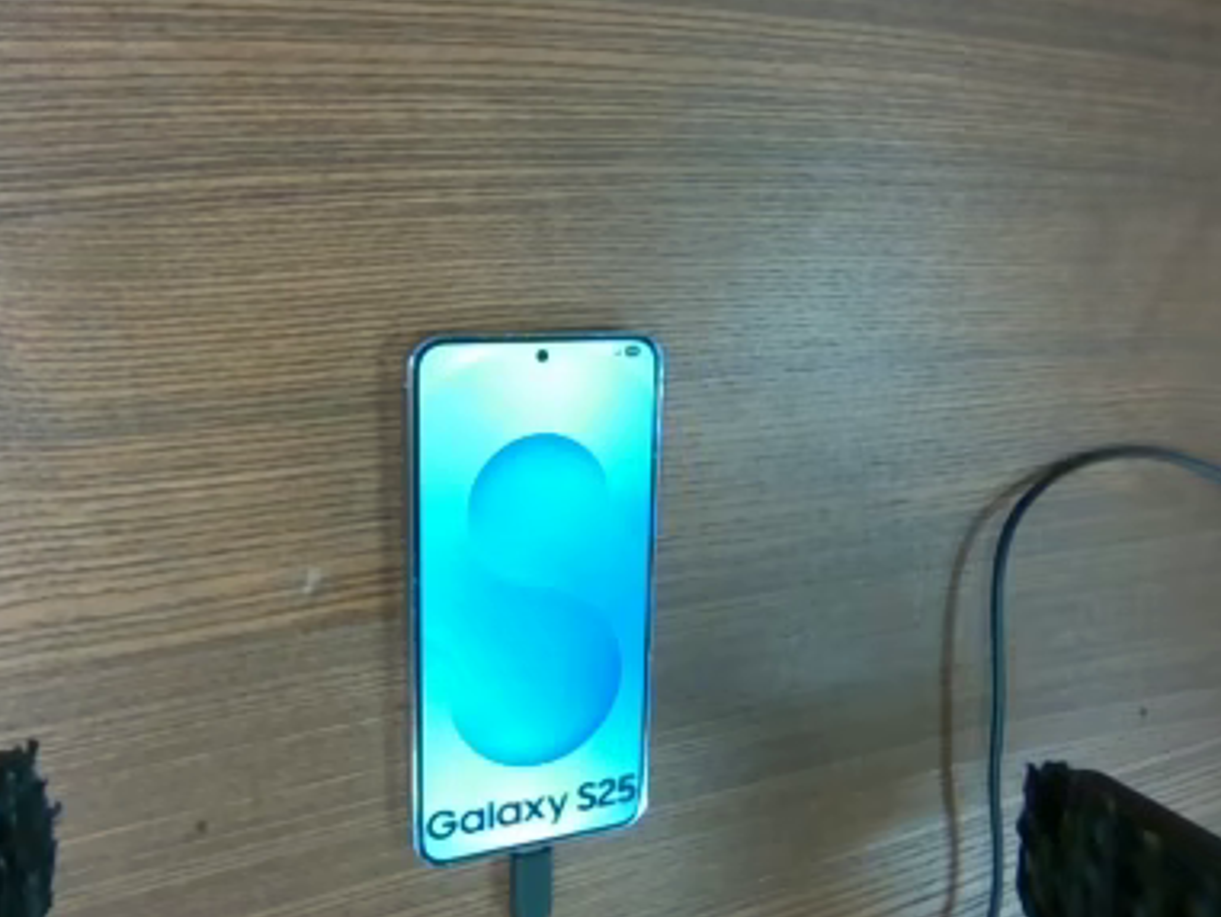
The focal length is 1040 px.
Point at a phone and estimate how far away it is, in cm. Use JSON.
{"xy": [536, 408], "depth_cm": 27.3}
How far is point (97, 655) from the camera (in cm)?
24.7
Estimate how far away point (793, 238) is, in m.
0.306
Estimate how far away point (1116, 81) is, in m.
0.347
